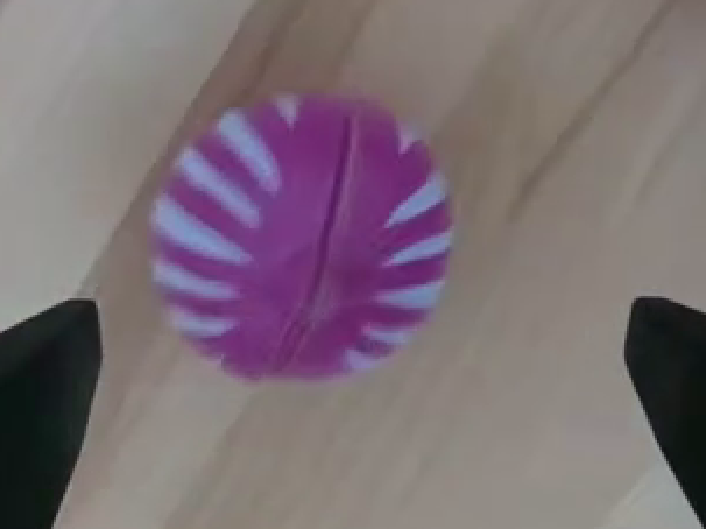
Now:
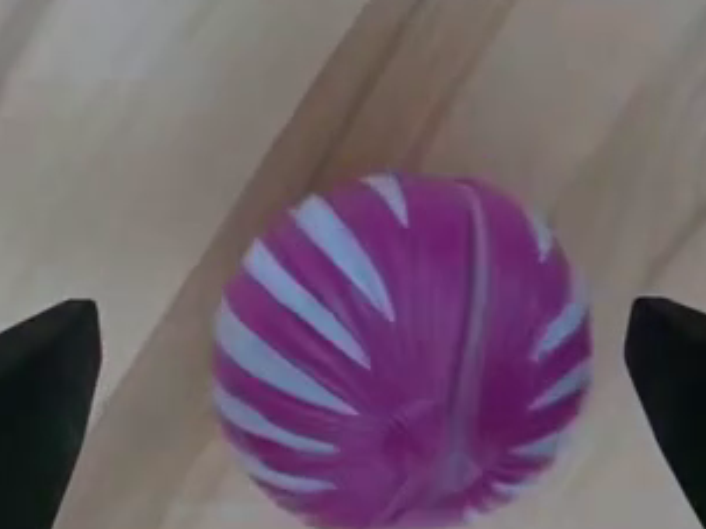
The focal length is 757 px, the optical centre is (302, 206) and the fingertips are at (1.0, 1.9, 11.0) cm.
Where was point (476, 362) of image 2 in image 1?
[342, 227]
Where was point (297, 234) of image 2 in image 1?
[218, 137]
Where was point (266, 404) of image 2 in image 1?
[190, 267]
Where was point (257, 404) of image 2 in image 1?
[183, 268]
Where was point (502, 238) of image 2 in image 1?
[369, 136]
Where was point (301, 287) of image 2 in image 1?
[215, 172]
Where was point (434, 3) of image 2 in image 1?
out of view
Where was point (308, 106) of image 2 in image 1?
[238, 40]
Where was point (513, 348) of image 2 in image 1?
[373, 217]
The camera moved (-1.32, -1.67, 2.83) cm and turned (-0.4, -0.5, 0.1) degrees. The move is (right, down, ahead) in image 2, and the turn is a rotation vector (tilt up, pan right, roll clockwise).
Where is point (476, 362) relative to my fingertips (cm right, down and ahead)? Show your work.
Same point in image 1: (342, 227)
Lens distortion: small
Without the rotation = (342, 227) rotated by (0.4, 0.5, -0.1) degrees = (349, 222)
Parallax in y = 222 - 362 = -140 px
Pixels from centre = 222 - 206 = 16 px
Depth = (focal length * move down - pixels from centre * move ahead) / parallax = (757 * (-1.67) - 16 * 2.83) / (-140) = (-1264.19 - 45.28) / (-140) = -1309.47 / (-140) = 9.4 cm
Right of the camera = (x - centre x) * depth / focal length = (476 - 302) * 9.4 / 757 = 2.2 cm
Down from the camera = (y - centre y) * depth / focal length = (362 - 206) * 9.4 / 757 = 1.9 cm
From the fingertips = (right, down, depth) - fingertips = (2.2, 1.9, 9.4) - (1.0, 1.9, 11.0) = (1.2, 0.0, -1.6) cm
Between the fingers? yes
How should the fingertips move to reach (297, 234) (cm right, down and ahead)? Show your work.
Same point in image 1: (218, 137)
Lens distortion: small
Without the rotation = (218, 137) rotated by (0.4, 0.5, -0.1) degrees = (225, 132)
Parallax in y = 132 - 234 = -102 px
Pixels from centre = 132 - 206 = -74 px
Depth = (focal length * move down - pixels from centre * move ahead) / parallax = (757 * (-1.67) - (-74) * 2.83) / (-102) = (-1264.19 - (-209.42)) / (-102) = -1054.77 / (-102) = 10.3 cm
Right of the camera = (x - centre x) * depth / focal length = (297 - 302) * 10.3 / 757 = -0.1 cm
Down from the camera = (y - centre y) * depth / focal length = (234 - 206) * 10.3 / 757 = 0.4 cm
From the fingertips = (right, down, depth) - fingertips = (-0.1, 0.4, 10.3) - (1.0, 1.9, 11.0) = (-1.1, -1.5, -0.7) cm
Between the fingers? maybe
